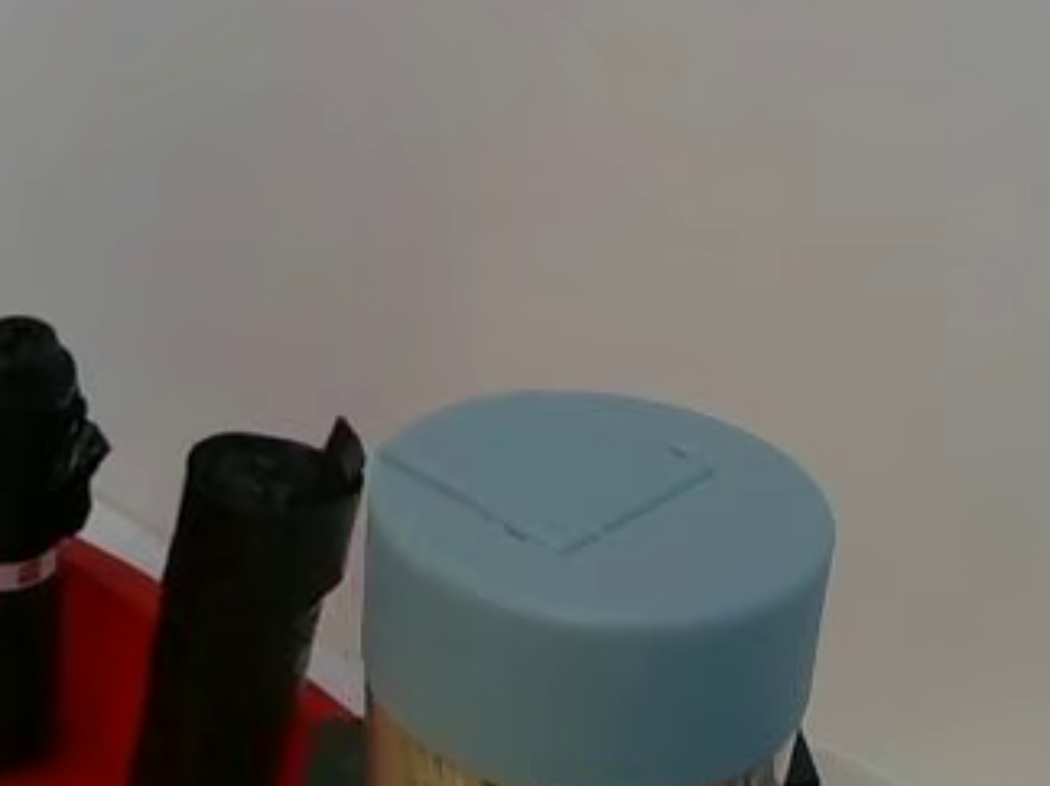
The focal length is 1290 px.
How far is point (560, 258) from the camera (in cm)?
42.6
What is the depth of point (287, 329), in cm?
49.6
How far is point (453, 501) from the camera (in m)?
0.121
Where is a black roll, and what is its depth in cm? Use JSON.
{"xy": [258, 550], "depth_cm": 34.0}
